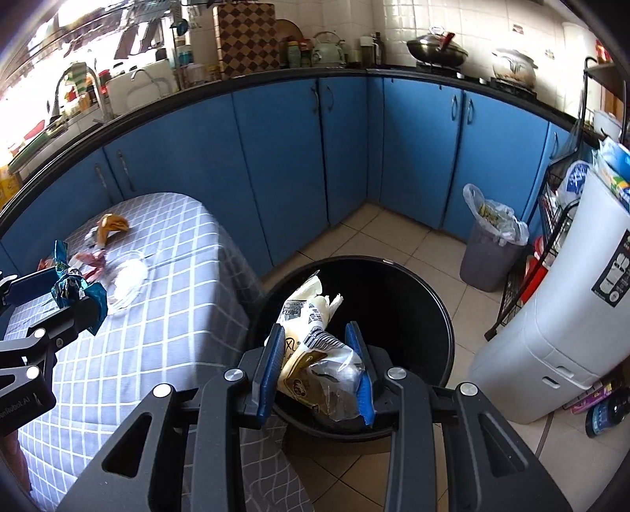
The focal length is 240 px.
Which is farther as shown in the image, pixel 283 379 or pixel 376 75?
pixel 376 75

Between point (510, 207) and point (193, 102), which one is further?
point (510, 207)

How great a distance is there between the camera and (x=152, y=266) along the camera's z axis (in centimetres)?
23.3

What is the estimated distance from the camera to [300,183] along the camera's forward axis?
91.0cm

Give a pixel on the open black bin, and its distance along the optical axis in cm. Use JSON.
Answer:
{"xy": [413, 288], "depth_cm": 28.3}

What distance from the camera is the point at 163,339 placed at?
16.7cm

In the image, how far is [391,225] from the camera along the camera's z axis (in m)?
1.231

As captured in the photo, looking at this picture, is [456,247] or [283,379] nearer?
[283,379]

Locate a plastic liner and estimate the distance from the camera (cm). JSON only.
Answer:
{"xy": [516, 232], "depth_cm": 66.4}

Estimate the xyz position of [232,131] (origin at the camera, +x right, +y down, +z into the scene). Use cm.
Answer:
(-23.9, -39.5, 59.2)

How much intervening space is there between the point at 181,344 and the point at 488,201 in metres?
1.125

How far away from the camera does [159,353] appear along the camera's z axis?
15.8 centimetres

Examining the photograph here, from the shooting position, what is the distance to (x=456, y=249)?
3.527ft

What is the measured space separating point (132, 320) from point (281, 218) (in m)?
0.780

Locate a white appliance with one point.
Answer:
[559,315]

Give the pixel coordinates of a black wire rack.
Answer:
[551, 221]

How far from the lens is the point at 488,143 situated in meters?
0.698

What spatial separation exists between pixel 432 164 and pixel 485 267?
1.694 ft

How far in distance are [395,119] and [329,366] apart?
3.843 feet

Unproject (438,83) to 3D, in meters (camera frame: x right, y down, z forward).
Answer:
(0.504, -0.755, 0.676)

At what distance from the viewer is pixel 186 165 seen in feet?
1.778
